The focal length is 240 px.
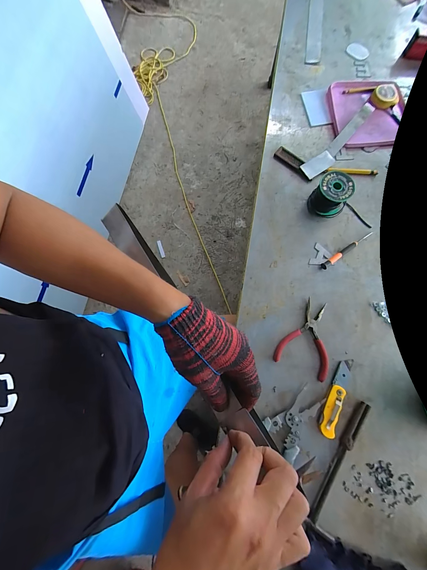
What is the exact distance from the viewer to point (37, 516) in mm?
250

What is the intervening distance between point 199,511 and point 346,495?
37.8 cm

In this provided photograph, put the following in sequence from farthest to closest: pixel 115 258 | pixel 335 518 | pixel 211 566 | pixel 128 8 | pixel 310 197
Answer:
pixel 128 8
pixel 310 197
pixel 335 518
pixel 115 258
pixel 211 566

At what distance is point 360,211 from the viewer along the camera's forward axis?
0.545m

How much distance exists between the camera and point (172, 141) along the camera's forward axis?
1492 mm

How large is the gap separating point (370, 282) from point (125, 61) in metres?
1.572

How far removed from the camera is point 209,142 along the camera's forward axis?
1.506m

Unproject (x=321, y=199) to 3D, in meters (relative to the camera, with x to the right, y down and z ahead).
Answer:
(0.244, -0.193, 0.543)

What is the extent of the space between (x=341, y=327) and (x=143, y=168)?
4.661 feet

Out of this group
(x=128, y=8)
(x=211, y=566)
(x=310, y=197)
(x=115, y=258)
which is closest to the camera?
(x=211, y=566)

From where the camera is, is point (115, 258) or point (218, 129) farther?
point (218, 129)

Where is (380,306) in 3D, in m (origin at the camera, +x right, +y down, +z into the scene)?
(0.341, 0.044, 0.491)

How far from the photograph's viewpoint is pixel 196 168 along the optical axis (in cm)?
144.5

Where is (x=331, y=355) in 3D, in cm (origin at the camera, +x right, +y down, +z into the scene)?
(23.3, 14.0, 47.3)

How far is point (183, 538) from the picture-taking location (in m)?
0.189

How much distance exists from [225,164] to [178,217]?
17.98 inches

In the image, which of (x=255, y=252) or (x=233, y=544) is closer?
(x=233, y=544)

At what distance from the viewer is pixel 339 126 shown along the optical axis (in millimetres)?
599

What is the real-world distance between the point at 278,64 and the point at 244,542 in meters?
0.952

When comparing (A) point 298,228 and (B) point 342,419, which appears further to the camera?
(A) point 298,228

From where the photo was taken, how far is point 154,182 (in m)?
1.432

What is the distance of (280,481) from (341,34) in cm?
109.3

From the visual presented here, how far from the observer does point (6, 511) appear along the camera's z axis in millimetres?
221
